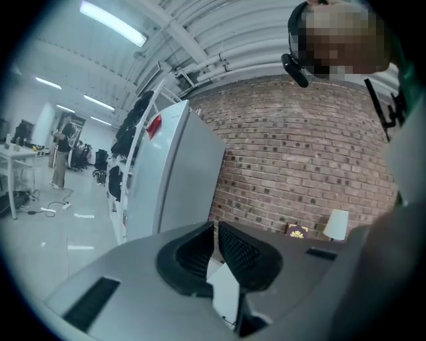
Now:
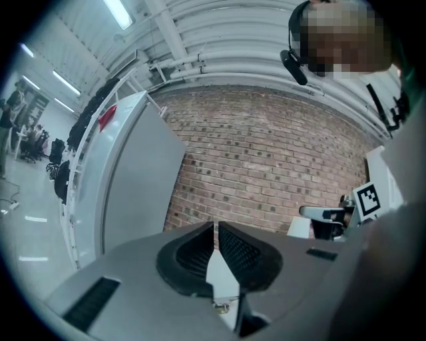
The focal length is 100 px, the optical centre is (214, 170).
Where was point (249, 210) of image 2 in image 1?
[289, 202]
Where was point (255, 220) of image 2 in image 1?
[295, 212]
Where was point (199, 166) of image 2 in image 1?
[239, 161]
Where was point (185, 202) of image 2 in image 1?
[227, 195]
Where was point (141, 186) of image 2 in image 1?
[192, 181]
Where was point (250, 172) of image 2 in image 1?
[290, 164]
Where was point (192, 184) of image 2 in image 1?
[233, 178]
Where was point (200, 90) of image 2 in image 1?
[229, 88]
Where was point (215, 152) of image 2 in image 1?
[254, 146]
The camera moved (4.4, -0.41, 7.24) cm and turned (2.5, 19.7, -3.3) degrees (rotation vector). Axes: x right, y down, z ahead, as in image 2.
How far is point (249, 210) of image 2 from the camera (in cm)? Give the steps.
Match in image 1: (289, 202)
Lens distortion: too large to triangulate
Depth by eye: about 69.5 cm
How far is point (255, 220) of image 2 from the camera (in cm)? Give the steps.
Match in image 1: (295, 212)
Lens distortion: too large to triangulate
Depth by eye: about 66.7 cm
